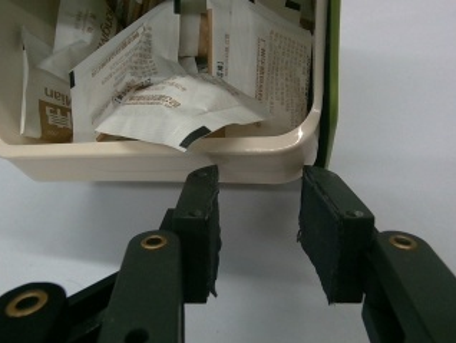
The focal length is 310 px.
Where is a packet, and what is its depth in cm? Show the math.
Position in the image: (167, 114)
Edge pixels: (115, 135), (241, 91)
Apparent size = √((241 - 115)² + (135 - 91)²) = 133 px
True size ≈ 4.6 cm
Depth = focal length × true size / apparent size = 310 × 4.6 / 133 = 10.7 cm
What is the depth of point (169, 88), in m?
0.10
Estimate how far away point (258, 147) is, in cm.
9.1
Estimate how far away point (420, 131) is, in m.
0.16
